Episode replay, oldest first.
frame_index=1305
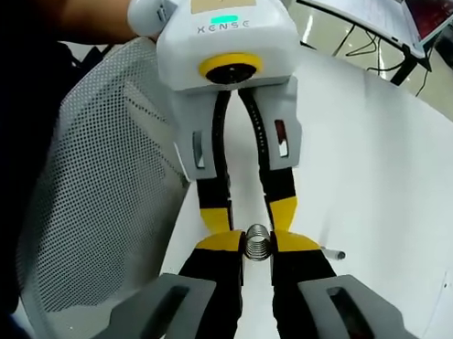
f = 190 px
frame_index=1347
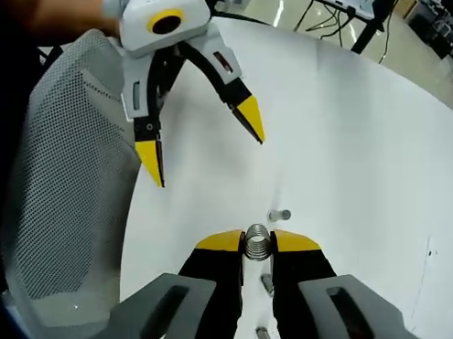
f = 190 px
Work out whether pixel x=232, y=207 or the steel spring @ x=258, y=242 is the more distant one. Pixel x=232, y=207.
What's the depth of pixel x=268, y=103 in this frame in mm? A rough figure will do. 297 mm.
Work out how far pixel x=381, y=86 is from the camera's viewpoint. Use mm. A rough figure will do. 322 mm.
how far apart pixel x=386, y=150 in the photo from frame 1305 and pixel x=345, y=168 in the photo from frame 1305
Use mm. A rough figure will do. 110 mm.
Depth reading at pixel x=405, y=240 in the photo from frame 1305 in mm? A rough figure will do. 210 mm.
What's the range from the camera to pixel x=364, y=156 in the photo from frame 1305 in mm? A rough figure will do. 266 mm.
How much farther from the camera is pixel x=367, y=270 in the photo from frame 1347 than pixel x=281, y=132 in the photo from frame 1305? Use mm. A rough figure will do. 96 mm.
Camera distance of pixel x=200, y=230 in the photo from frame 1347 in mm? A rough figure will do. 245 mm.
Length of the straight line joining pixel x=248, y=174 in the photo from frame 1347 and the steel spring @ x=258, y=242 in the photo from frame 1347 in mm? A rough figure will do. 157 mm.
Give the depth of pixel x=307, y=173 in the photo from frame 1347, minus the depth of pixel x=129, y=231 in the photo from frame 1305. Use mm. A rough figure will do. 41 mm.
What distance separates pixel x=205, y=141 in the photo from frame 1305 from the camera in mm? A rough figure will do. 126 mm.
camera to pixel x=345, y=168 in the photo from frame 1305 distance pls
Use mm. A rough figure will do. 261 mm.
